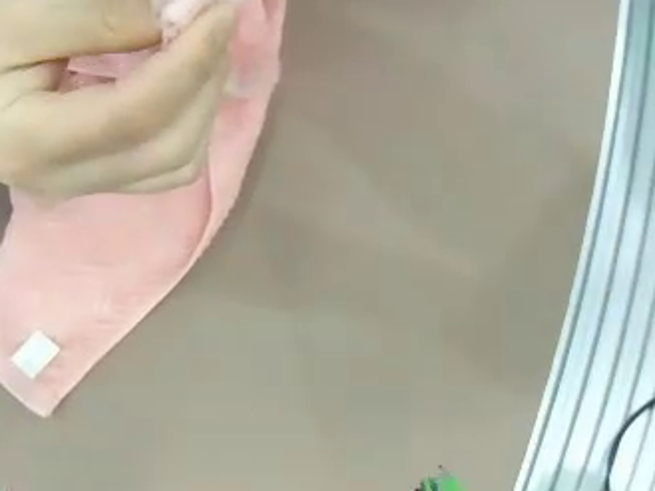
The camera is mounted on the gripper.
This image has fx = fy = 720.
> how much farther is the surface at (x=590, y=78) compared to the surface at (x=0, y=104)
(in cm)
by 37.7 cm
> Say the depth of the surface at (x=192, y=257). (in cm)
About 60.1 cm.
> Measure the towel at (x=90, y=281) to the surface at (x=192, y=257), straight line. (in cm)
approx 9.3 cm
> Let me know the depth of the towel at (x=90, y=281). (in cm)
Depth: 60.1 cm.
